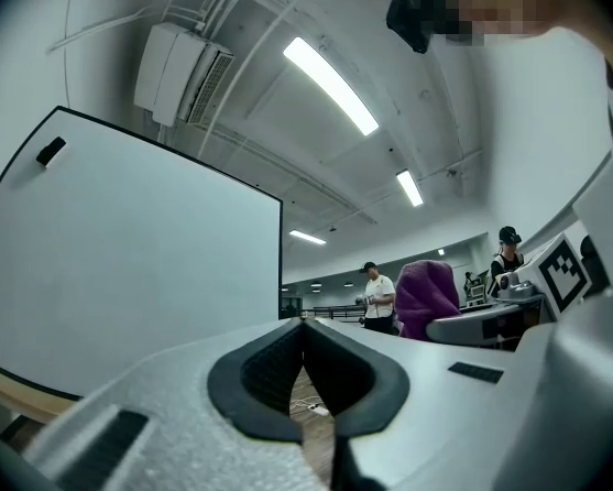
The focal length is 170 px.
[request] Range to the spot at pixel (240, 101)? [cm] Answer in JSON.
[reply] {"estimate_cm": 160.1}
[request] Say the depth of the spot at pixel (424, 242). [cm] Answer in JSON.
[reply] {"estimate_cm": 367.0}
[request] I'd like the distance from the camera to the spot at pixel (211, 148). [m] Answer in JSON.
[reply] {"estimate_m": 2.265}
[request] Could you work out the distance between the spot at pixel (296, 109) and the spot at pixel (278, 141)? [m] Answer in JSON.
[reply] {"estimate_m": 0.578}
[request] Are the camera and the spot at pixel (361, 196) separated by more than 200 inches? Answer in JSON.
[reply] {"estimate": false}
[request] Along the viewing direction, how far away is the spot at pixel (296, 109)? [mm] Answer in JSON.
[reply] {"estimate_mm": 1788}
